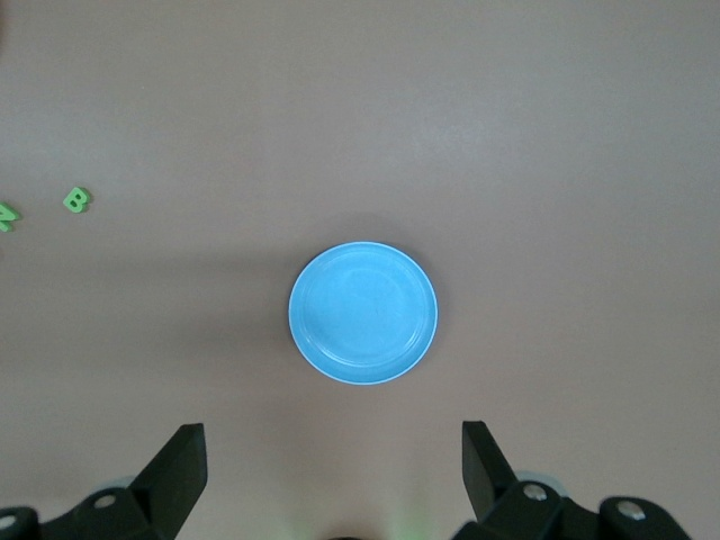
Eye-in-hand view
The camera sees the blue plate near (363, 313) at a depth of 59.5 cm.
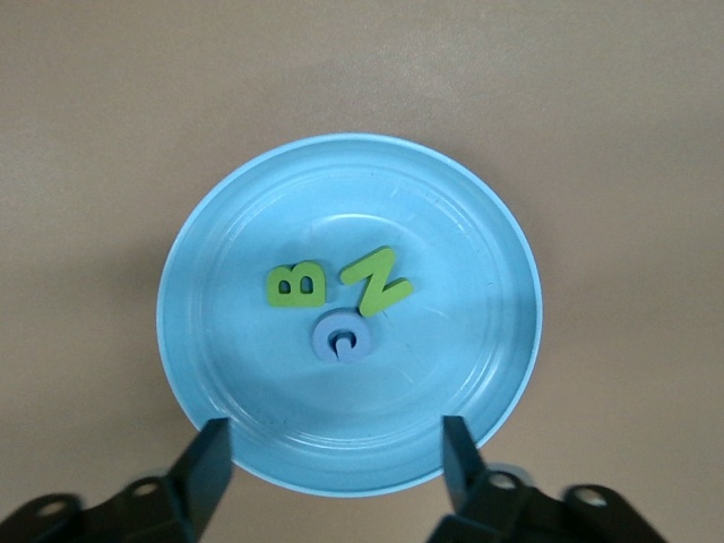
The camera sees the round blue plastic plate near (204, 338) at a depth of 23.4 cm.
